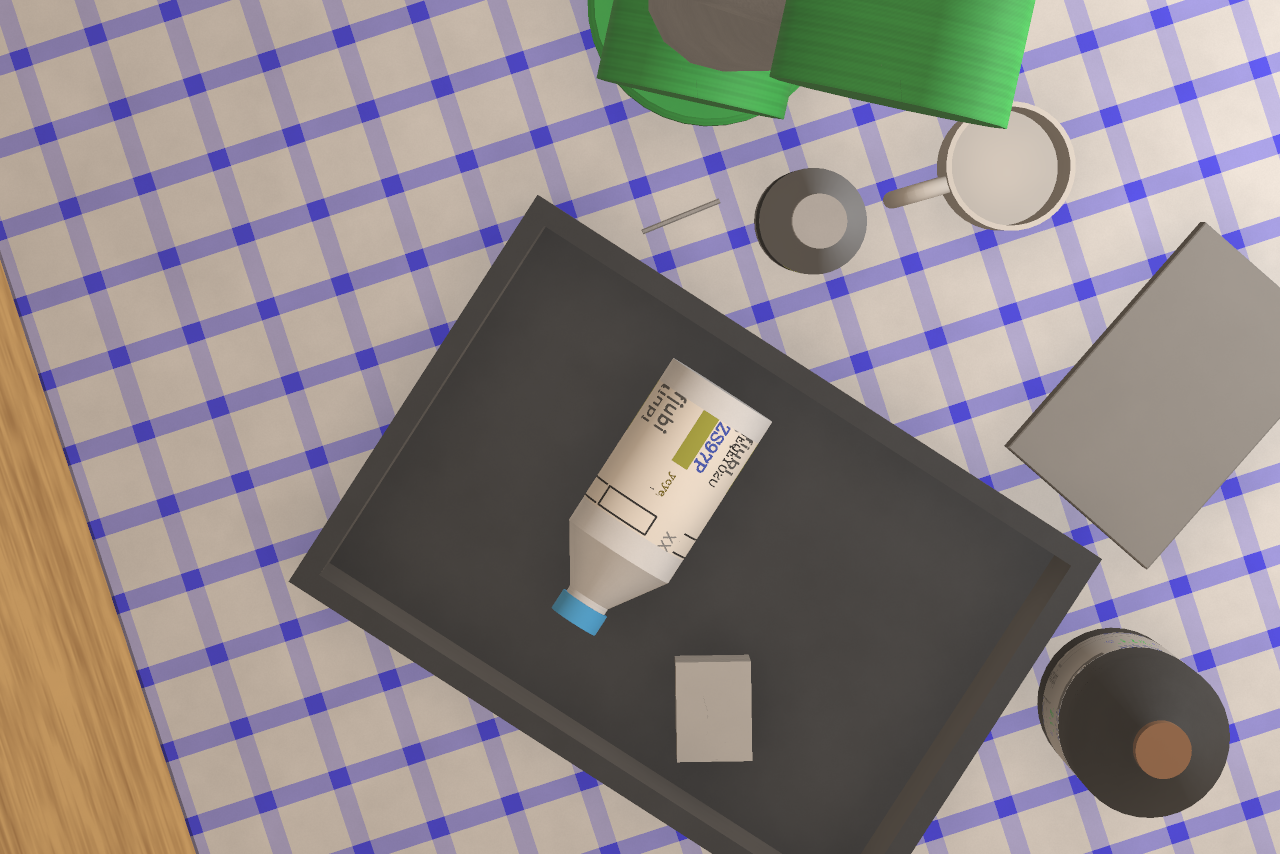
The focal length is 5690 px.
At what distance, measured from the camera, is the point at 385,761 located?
10.967 feet

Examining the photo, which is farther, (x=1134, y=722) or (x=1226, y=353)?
(x=1226, y=353)

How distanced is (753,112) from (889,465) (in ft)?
0.801

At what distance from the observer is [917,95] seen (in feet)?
8.175

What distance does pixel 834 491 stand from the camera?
131.33 inches

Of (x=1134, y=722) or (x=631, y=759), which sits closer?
(x=1134, y=722)

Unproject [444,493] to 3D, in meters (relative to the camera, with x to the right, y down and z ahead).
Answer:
(-0.115, 0.039, 3.334)

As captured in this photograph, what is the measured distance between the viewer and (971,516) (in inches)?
131.36

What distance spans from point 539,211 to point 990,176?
288mm

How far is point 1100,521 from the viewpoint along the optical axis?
3308 millimetres

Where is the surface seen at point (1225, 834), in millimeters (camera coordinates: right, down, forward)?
(344, 240, 3347)

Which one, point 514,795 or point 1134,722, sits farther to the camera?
point 514,795

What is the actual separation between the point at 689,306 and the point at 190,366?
12.46 inches

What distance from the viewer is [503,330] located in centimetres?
333.1

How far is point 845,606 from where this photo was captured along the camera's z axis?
10.952 feet

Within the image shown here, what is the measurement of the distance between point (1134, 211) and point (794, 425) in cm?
23.5

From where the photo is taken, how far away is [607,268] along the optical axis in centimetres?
333.0
